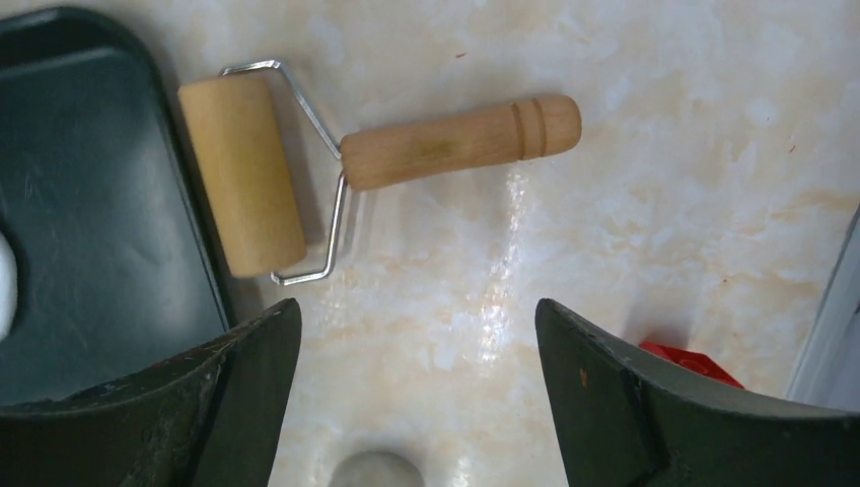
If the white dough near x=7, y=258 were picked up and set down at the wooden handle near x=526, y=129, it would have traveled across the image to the right.
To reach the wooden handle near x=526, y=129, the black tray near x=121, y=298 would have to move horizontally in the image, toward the right.
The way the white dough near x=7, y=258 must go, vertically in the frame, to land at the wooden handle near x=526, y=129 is up.
